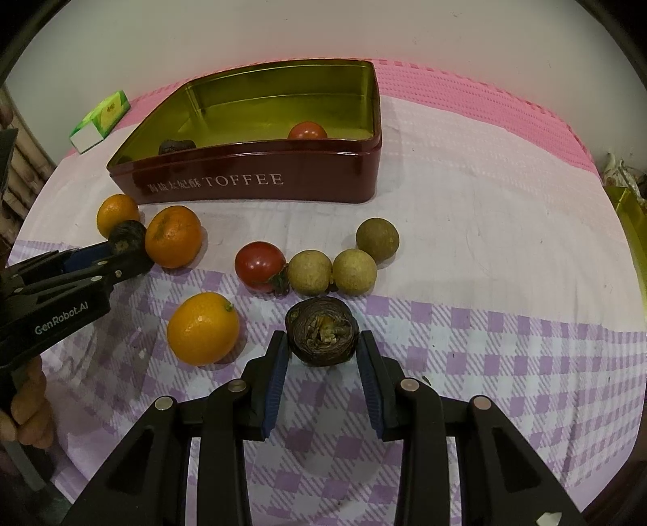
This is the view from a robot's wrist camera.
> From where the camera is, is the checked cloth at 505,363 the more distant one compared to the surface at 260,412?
Yes.
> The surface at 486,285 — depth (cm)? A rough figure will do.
13 cm.
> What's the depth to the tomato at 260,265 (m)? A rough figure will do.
0.12 m.
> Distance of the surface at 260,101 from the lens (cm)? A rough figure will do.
24 cm.
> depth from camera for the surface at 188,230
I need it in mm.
137 mm.
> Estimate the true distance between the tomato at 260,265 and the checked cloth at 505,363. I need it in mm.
153 mm.
